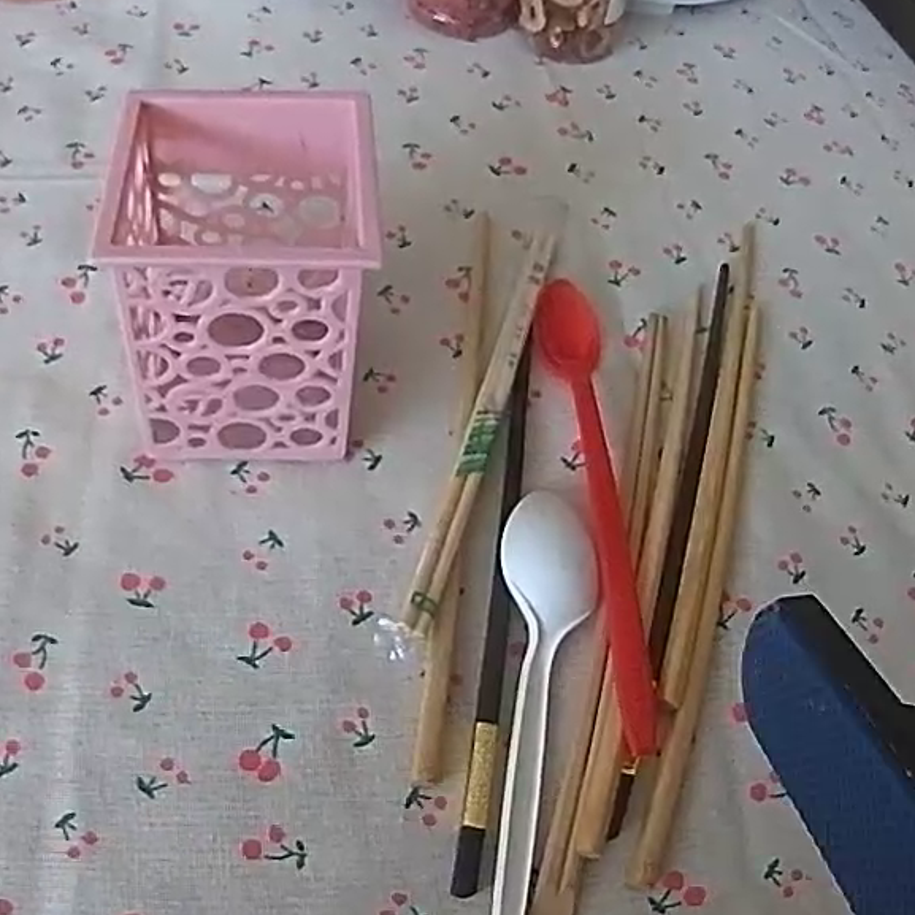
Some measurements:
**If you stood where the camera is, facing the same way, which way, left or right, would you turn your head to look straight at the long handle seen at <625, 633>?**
Right.

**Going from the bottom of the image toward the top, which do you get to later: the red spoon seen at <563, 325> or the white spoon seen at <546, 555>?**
The red spoon.

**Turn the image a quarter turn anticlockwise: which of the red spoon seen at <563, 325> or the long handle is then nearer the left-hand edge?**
The red spoon.

